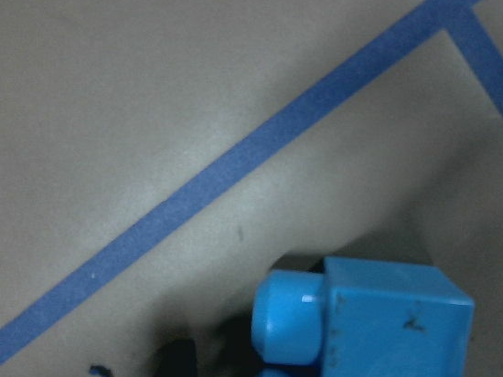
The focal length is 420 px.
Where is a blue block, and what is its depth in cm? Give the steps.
Position in the image: (380, 329)
Edges: (252, 334), (468, 334)
Size in pixels = 468 - 252 = 216 px
True size: about 5.8 cm
Distance = focal length * true size / size in pixels = 420 * 5.8 / 216 = 11.3 cm
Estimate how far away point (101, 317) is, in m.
0.14
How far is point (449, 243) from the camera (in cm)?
14.1
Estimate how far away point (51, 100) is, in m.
0.14
